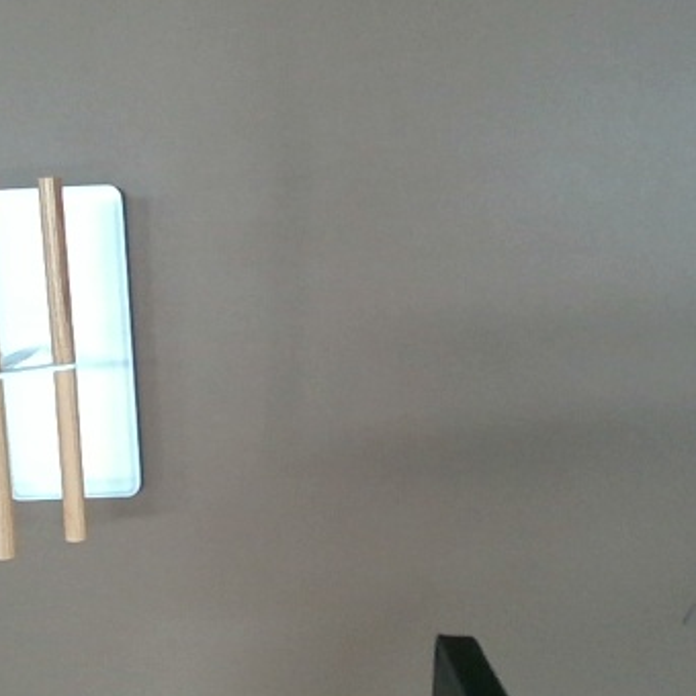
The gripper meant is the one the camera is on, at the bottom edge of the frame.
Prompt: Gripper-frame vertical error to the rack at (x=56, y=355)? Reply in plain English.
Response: Shift 1.9 inches up.

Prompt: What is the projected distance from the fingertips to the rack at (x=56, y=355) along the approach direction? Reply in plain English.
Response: It's 14.3 inches.

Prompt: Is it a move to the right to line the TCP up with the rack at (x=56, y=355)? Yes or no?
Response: no

